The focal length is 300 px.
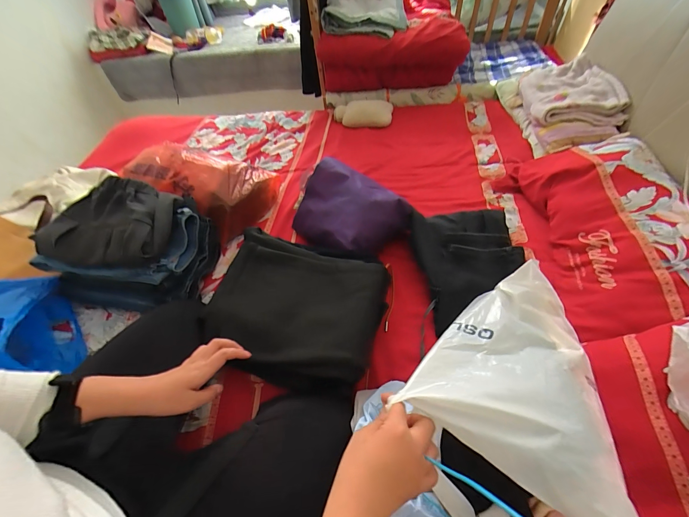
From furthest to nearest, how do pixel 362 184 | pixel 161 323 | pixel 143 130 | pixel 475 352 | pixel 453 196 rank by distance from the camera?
1. pixel 143 130
2. pixel 453 196
3. pixel 362 184
4. pixel 161 323
5. pixel 475 352

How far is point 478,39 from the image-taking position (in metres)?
1.437

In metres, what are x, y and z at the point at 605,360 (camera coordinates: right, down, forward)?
(0.455, 0.178, 0.520)

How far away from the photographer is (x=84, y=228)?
2.225ft

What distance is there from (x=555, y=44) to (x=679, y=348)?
149.9cm

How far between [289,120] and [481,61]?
92.3cm

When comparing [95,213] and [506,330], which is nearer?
[506,330]

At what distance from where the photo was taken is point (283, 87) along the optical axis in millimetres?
1794

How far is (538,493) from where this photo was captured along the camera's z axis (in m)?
0.286

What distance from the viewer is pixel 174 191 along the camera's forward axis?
0.810m

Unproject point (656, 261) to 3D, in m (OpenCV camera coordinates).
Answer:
(0.618, 0.006, 0.591)

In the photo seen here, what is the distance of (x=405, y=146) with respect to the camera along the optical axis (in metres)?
1.054

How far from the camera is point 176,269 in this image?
0.703m

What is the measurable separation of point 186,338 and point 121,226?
0.304 metres

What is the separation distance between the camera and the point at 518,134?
1043 millimetres

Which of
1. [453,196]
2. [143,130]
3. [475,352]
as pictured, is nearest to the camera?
[475,352]

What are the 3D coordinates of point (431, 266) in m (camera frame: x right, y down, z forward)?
(0.210, 0.019, 0.720)

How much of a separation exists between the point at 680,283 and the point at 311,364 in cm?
70.5

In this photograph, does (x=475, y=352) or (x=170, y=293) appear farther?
(x=170, y=293)

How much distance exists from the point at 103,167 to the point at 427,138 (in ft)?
3.755

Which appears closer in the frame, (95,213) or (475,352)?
(475,352)

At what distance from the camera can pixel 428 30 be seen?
0.978 metres

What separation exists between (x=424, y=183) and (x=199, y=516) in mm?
927
